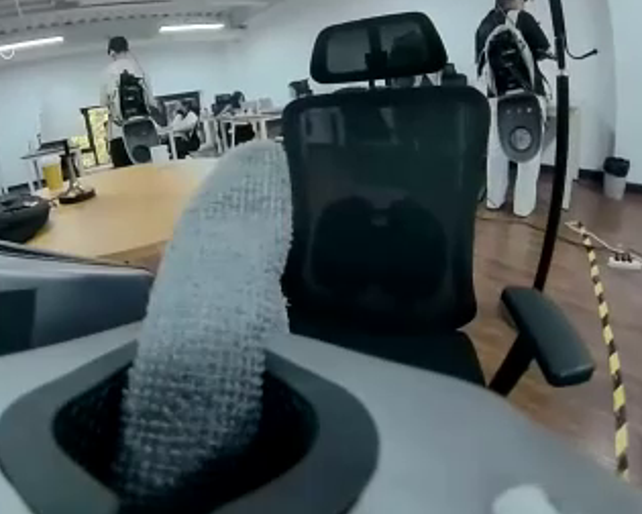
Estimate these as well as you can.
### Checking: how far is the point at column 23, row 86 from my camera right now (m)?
Approximately 2.527m.

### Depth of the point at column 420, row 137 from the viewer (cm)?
Somewhere near 73.3cm.

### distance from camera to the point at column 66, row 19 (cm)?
About 228.6cm.

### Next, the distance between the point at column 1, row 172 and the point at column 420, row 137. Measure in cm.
roughly 530.9cm

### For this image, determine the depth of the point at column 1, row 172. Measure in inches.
I'd estimate 108.9in.

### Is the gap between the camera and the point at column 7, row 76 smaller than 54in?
No.

